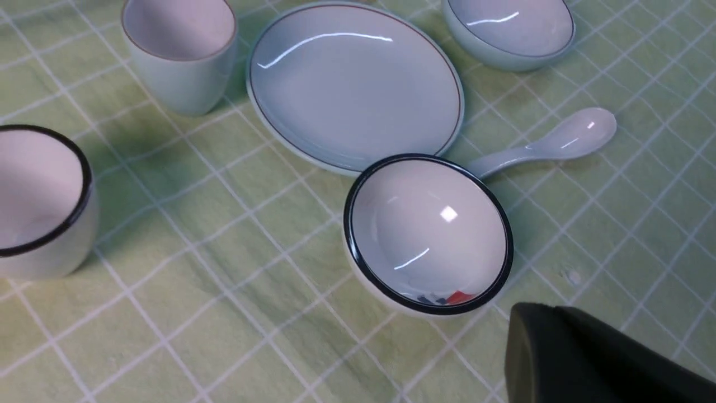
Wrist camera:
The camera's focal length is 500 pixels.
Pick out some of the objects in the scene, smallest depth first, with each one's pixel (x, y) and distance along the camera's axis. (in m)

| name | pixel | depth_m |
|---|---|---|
| white bowl with black rim | [49, 207] | 0.305 |
| white bowl with black rim | [423, 234] | 0.356 |
| light blue cup | [183, 52] | 0.375 |
| white plate | [347, 87] | 0.426 |
| white spoon | [584, 132] | 0.440 |
| white bowl with black rim | [507, 35] | 0.509 |

